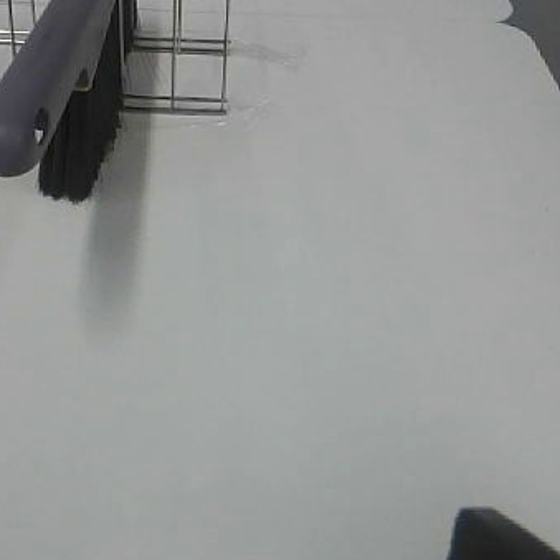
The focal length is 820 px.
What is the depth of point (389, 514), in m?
0.390
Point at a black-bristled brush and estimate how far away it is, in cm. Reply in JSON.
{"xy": [53, 109], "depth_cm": 38.0}
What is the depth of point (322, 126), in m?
0.589
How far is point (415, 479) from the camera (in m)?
0.403
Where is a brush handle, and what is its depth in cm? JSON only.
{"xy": [56, 60], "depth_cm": 39.3}
